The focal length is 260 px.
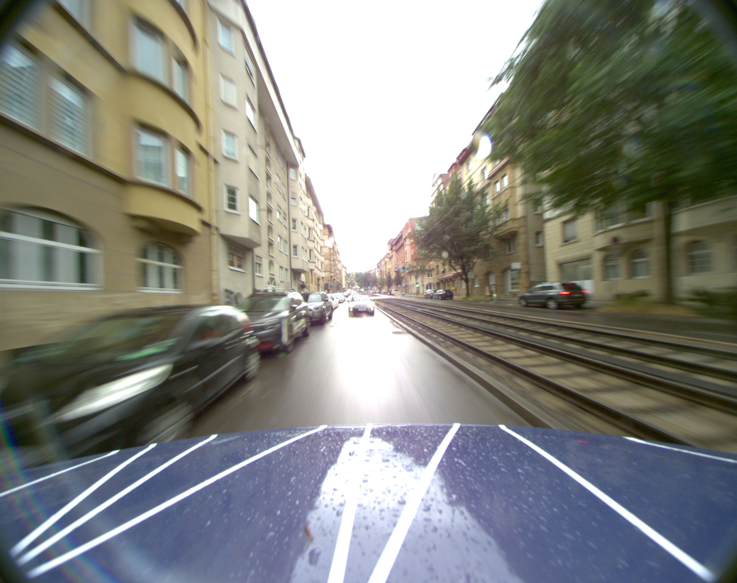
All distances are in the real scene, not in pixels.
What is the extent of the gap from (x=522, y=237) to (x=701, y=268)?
1359 cm

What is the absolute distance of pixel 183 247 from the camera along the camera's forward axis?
9.81 metres

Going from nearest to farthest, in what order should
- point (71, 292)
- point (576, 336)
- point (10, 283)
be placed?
point (10, 283), point (71, 292), point (576, 336)

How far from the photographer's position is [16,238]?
5.15 meters

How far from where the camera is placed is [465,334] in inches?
373

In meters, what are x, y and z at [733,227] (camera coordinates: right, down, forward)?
(15.69, -2.89, 11.17)

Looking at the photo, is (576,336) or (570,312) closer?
(576,336)

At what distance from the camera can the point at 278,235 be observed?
73.3 feet

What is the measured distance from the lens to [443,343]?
26.1 feet

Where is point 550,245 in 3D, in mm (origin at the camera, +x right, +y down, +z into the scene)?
(15185, -4086, 21828)

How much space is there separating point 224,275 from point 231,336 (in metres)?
9.74

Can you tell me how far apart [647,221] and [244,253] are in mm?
22865

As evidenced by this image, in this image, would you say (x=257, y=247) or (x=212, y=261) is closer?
(x=212, y=261)

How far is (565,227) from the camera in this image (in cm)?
2039

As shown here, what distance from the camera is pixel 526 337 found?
843 cm

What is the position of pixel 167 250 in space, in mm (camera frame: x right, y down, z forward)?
(-7147, -1525, 9123)

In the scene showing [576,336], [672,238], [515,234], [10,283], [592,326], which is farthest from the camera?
[515,234]

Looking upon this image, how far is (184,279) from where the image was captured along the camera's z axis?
386 inches

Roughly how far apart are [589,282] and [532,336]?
14901 mm

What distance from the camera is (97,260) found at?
652 centimetres

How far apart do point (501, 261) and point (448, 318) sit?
1918 centimetres

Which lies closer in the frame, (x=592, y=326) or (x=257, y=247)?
(x=592, y=326)

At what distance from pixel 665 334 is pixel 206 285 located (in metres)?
16.4
